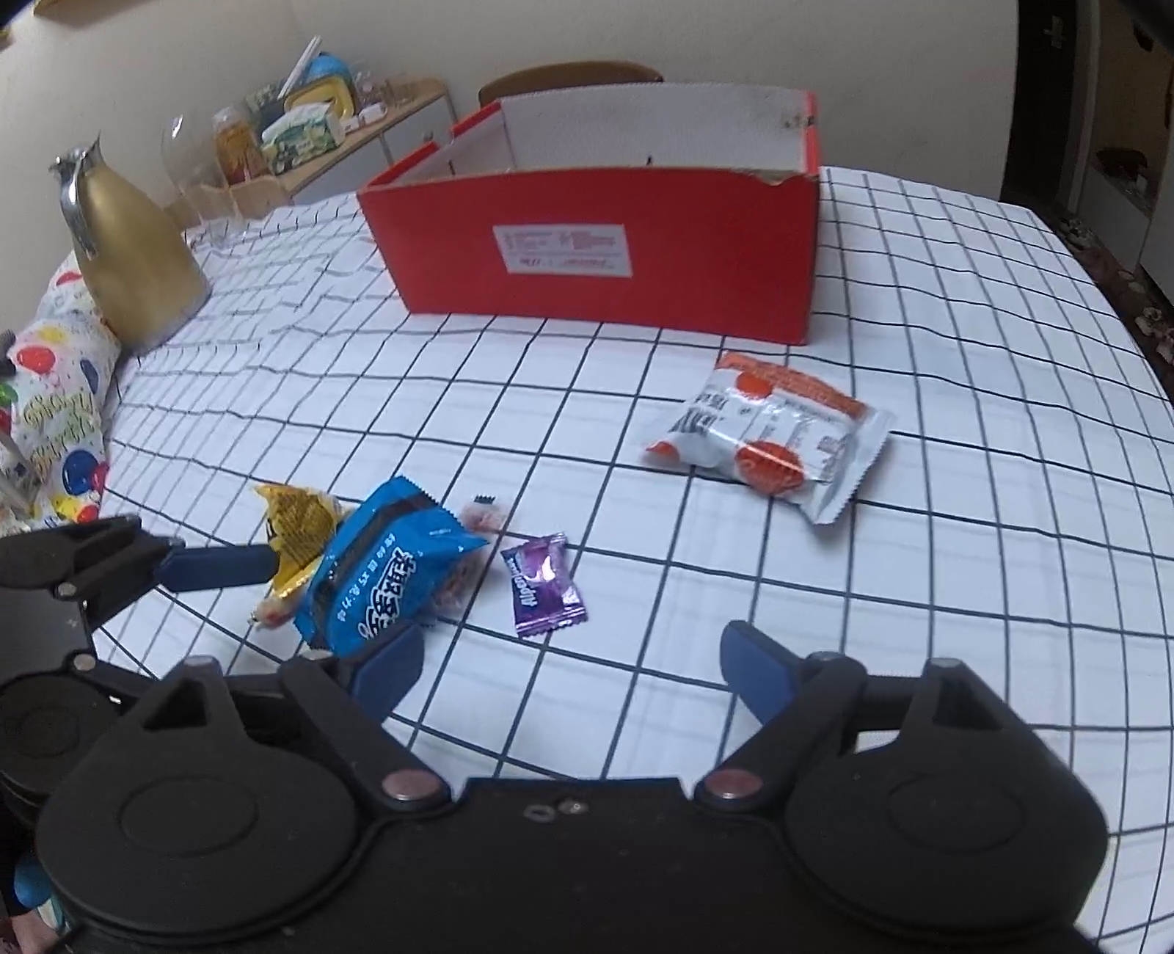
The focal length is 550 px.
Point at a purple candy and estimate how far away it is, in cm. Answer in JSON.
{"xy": [545, 585], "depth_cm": 22.1}
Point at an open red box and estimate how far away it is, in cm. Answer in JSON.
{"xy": [602, 243], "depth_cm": 27.5}
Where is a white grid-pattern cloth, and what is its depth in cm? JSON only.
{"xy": [954, 588], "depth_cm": 18.8}
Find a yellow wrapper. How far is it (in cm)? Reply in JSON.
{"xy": [298, 536], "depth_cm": 23.4}
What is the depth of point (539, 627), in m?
0.216
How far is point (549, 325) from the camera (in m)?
0.337
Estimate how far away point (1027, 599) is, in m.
0.175
